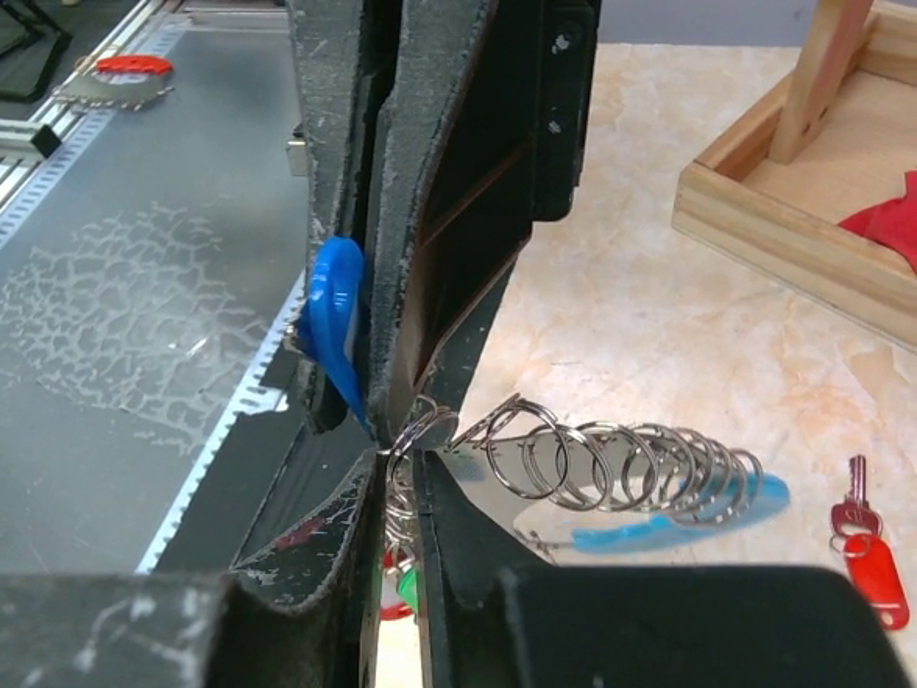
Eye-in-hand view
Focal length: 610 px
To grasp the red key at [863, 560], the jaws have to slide right.
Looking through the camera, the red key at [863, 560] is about 12.7 in away.
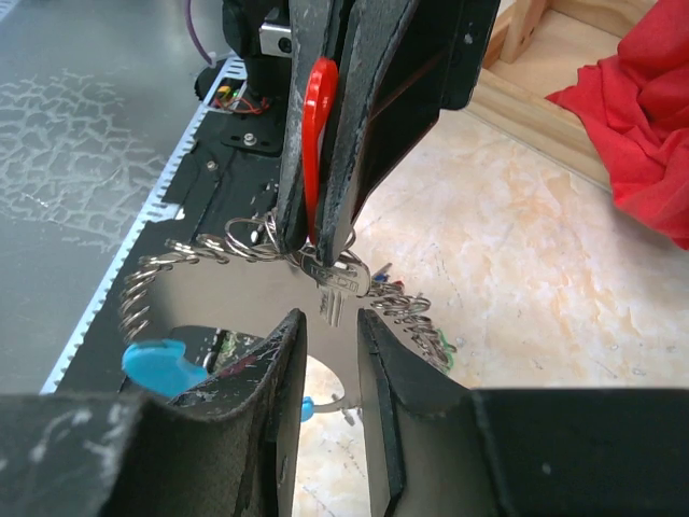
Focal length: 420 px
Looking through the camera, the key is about 6.2 in away.
